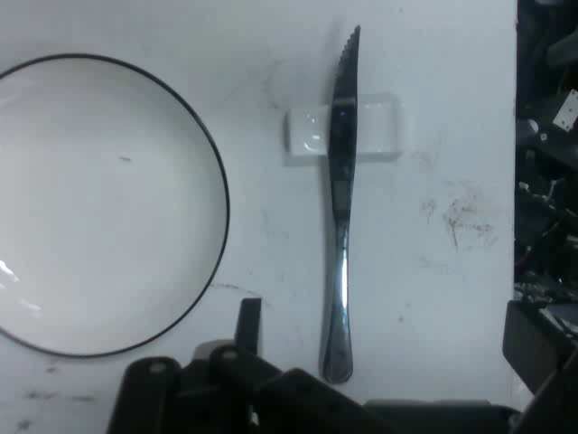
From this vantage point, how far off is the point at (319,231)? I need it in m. 0.346 m
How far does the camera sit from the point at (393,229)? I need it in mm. 345 mm
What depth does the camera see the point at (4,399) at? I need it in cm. 36.3 cm
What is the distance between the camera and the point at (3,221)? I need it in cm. 35.1 cm
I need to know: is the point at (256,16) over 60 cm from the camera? No
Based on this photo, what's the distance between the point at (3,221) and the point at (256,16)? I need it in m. 0.205 m
